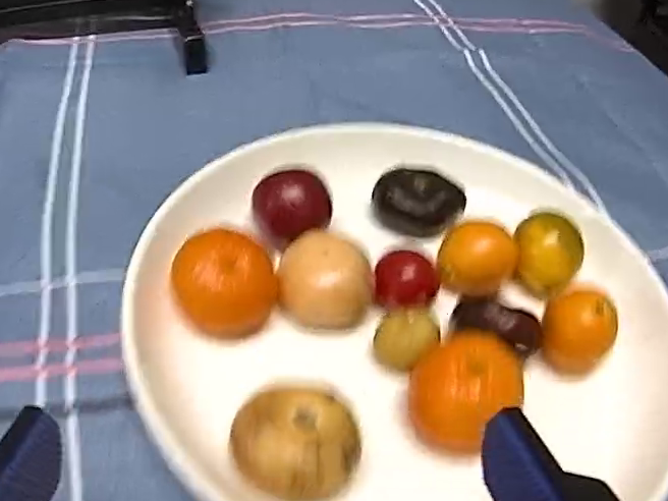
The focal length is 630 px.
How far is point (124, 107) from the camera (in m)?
0.415
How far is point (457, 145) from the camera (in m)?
0.340
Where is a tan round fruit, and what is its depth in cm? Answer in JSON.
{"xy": [294, 441], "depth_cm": 19.9}
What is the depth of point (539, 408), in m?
0.250
